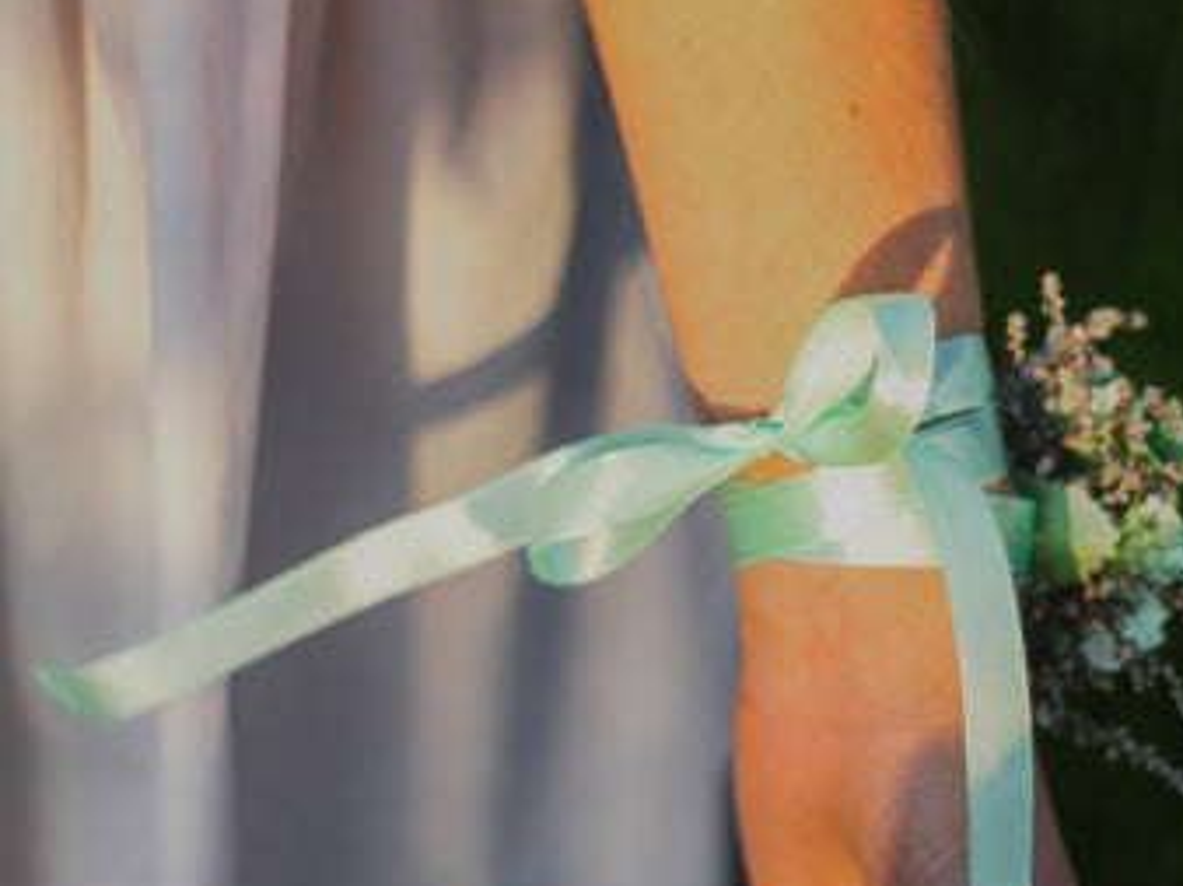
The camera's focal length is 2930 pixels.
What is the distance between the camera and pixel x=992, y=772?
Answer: ~63.3 cm
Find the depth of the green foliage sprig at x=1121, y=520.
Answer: ~71.0 cm
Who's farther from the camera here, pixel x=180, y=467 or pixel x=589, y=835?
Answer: pixel x=589, y=835
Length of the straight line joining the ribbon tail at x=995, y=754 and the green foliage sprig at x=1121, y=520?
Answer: ~9.8 cm
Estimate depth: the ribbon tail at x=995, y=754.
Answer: ~63.5 cm
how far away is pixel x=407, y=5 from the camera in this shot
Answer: ~71.2 cm
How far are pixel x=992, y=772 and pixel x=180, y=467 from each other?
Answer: ~20.0 cm
